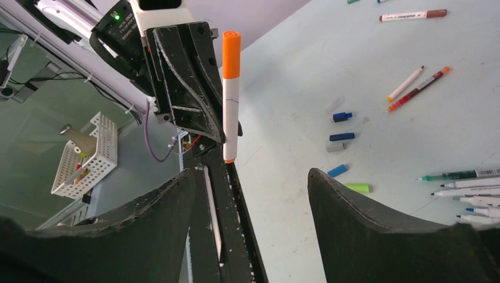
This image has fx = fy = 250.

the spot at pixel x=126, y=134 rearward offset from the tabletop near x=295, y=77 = 13.3 inches
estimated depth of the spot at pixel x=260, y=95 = 25.6 inches
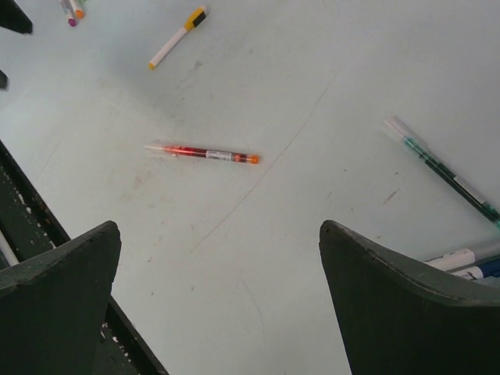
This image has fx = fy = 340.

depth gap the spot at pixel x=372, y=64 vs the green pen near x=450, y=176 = 2.4 inches
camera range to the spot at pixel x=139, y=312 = 13.4 inches
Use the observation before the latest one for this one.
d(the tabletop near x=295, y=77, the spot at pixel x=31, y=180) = 58.9 inches
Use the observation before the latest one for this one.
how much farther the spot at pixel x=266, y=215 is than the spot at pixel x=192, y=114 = 7.7 inches
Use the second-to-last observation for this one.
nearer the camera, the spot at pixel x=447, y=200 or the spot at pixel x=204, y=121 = the spot at pixel x=204, y=121
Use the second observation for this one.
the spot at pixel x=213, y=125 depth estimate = 15.7 inches
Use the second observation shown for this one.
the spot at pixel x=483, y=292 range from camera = 2.9 inches
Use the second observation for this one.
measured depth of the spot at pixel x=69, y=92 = 18.6 inches
